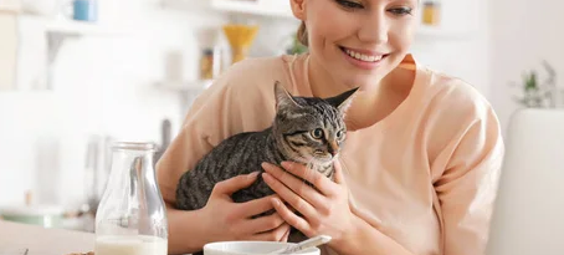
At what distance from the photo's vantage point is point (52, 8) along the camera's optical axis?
10.3 feet

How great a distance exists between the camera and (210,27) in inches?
144

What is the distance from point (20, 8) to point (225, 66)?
92 cm

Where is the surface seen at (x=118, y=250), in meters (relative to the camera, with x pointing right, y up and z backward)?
(-0.19, -0.14, -1.04)

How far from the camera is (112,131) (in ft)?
11.2

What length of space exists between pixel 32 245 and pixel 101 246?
0.53 m

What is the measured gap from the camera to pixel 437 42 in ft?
15.3

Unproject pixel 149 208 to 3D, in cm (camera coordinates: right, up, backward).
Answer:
(-15, -9, -106)

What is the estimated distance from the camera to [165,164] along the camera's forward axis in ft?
5.29

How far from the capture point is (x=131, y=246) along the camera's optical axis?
1041 mm

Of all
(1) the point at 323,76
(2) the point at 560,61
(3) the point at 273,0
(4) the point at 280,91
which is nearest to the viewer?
(4) the point at 280,91

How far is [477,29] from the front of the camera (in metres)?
4.81

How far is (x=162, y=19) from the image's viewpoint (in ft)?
11.5

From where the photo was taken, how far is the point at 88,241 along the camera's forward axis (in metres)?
1.59

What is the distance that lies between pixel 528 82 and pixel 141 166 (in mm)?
3612

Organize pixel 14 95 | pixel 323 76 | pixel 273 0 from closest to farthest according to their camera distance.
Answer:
pixel 323 76, pixel 14 95, pixel 273 0

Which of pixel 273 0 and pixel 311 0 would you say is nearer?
pixel 311 0

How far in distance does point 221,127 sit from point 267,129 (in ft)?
0.49

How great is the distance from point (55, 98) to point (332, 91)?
1828 millimetres

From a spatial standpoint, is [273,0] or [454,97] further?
[273,0]

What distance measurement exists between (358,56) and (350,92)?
0.15 meters

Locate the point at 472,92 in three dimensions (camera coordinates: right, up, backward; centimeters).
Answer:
(33, 6, -158)

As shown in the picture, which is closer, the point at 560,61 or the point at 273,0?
the point at 273,0
